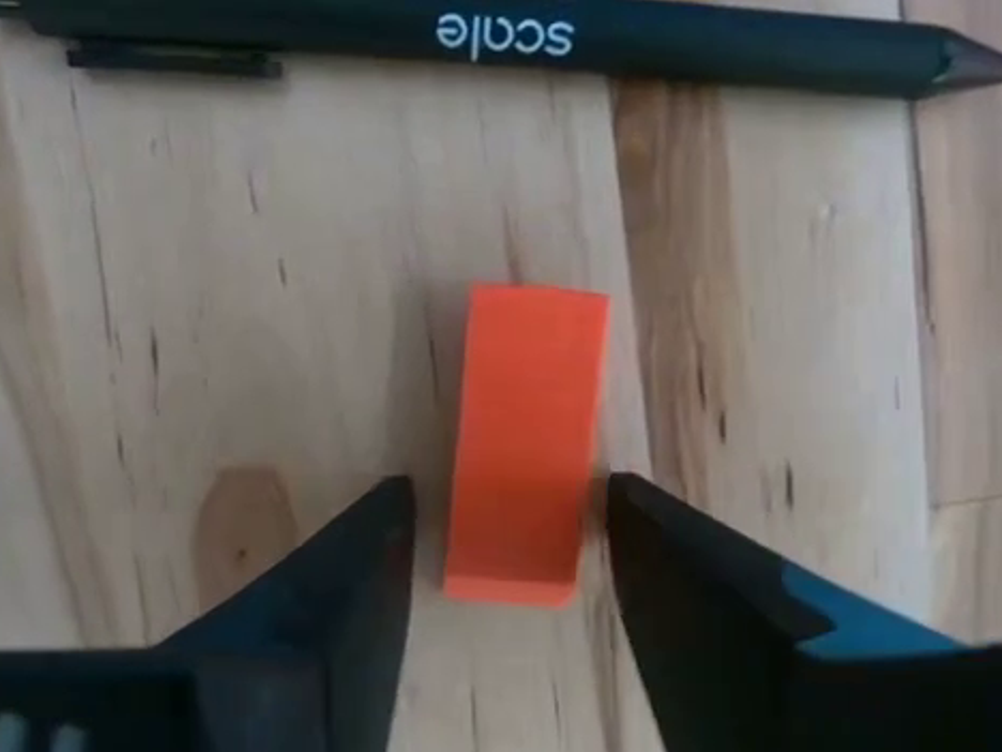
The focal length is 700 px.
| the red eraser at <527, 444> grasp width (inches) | 0.7 |
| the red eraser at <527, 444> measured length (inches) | 1.7 |
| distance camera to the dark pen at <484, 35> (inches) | 3.5 |
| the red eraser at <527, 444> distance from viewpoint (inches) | 3.7 |
